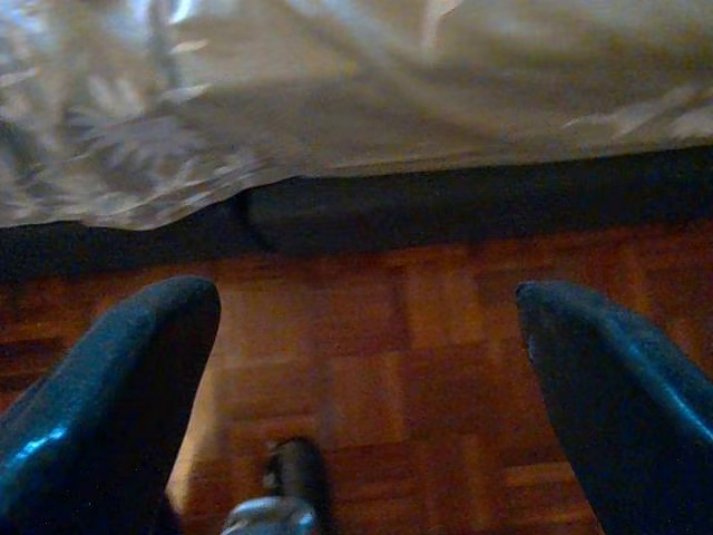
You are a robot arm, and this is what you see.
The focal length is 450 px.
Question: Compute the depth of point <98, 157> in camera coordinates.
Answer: It's roughly 14.2 in from the lens.

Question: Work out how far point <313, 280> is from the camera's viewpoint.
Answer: 27.3 in or so.

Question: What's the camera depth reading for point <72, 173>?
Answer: The camera is 14.7 in from point <72, 173>.

